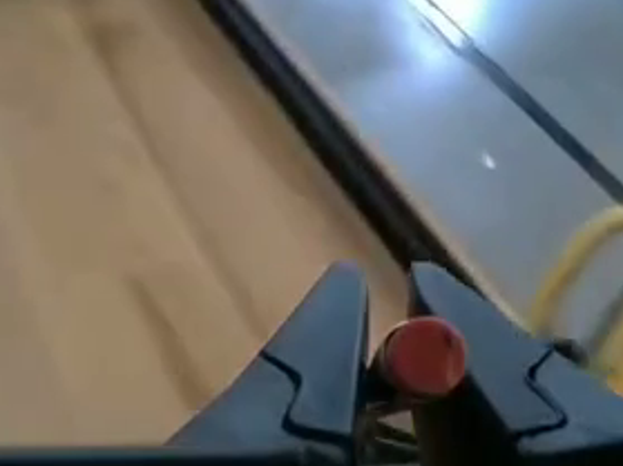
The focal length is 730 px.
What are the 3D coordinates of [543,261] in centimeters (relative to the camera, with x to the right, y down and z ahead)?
(51.6, 6.2, 161.7)

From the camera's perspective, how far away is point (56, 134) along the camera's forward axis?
1.368 feet

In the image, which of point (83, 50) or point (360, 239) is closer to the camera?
point (360, 239)

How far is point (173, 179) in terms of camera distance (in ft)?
1.357

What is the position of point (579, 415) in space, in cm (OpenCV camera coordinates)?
(2.4, 1.6, 6.5)

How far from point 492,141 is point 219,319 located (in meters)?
1.612

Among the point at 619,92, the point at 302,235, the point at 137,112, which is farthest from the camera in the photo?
the point at 619,92

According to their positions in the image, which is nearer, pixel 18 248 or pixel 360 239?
pixel 18 248

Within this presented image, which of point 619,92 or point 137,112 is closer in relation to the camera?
point 137,112

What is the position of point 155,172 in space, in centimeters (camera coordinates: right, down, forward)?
(-8.9, -3.5, 41.5)

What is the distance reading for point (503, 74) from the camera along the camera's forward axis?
2074 mm

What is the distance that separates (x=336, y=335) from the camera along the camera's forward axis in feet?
0.266

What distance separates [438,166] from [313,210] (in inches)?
54.21

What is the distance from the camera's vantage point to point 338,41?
2.021m

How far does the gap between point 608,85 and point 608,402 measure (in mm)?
2300

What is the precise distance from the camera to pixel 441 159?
5.822 feet

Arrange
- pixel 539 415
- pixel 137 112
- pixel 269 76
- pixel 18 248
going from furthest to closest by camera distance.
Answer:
pixel 269 76, pixel 137 112, pixel 18 248, pixel 539 415

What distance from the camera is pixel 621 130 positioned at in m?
2.009

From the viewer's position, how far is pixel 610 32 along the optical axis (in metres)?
2.372

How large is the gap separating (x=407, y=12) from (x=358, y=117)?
0.577 metres

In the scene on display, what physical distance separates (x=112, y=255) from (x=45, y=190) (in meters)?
0.057

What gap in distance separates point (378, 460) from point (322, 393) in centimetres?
26.3

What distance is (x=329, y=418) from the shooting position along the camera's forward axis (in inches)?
2.50
